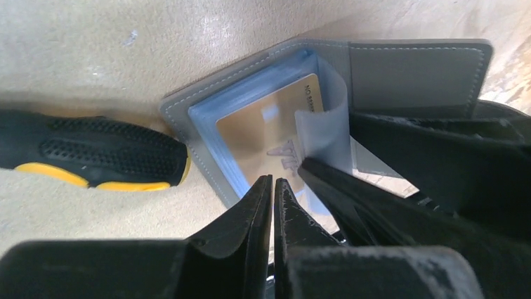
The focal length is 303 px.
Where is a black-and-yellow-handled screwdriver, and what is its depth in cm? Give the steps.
Position in the image: (93, 151)
Edges: (81, 185), (91, 117)
Size in pixels = sqrt((91 - 81)^2 + (185 - 117)^2) = 69 px
Real size ≈ 2.7 cm
Distance = focal length * real size / size in pixels = 303 * 2.7 / 69 = 11.9 cm
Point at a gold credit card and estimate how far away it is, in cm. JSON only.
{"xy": [268, 130], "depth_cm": 15.7}
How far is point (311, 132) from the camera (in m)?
0.146
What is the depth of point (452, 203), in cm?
14.0
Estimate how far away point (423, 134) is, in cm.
13.0
